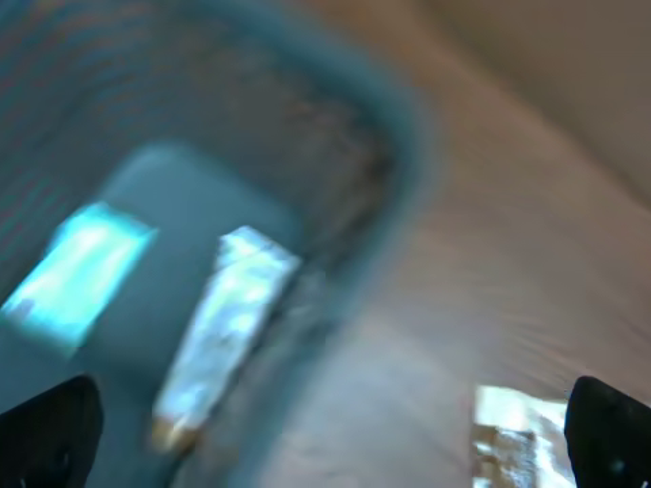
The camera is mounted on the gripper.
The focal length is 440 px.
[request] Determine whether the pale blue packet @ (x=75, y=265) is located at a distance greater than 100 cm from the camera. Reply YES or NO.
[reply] NO
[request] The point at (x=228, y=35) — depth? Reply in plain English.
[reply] The point at (x=228, y=35) sits about 30.0 cm away.
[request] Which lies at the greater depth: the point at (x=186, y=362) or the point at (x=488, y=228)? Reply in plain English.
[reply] The point at (x=488, y=228), I'd say.
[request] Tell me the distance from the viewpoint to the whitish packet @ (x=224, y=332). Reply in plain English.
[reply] That's 45.4 cm.
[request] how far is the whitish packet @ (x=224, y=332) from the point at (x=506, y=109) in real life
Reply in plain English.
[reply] About 49.6 cm, straight-line.
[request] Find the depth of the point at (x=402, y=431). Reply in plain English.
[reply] Maybe 49.9 cm.
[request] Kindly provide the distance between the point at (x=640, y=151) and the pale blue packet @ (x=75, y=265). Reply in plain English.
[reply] Somewhere around 70.7 cm.
